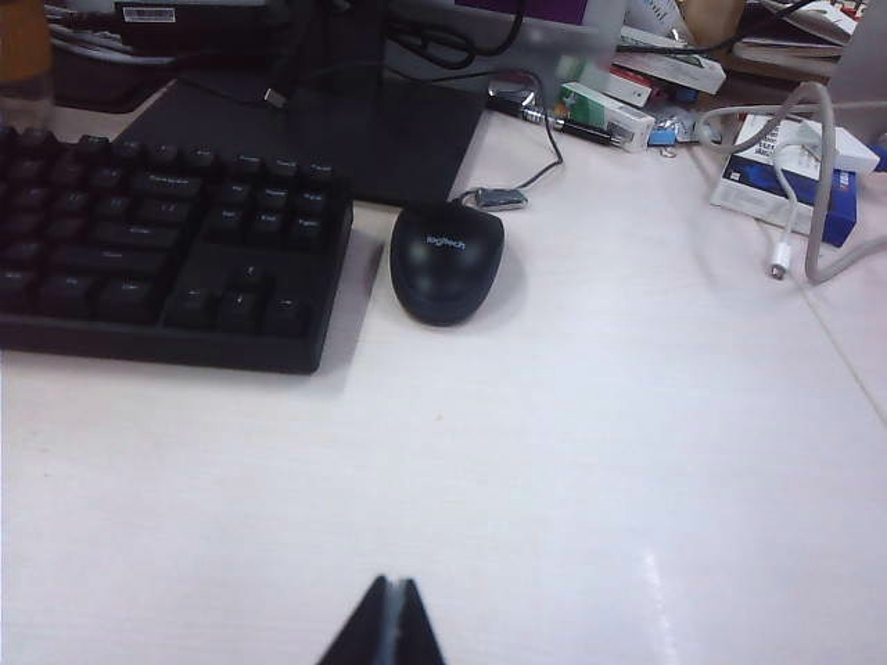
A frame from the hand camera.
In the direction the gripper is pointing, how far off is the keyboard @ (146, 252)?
203 mm.
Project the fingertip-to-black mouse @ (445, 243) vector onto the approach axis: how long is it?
243 mm.
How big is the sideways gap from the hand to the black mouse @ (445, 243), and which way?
Right: 2 mm.
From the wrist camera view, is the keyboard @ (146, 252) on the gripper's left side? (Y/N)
Y.
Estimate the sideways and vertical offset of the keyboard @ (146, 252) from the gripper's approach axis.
Left: 133 mm / down: 28 mm.
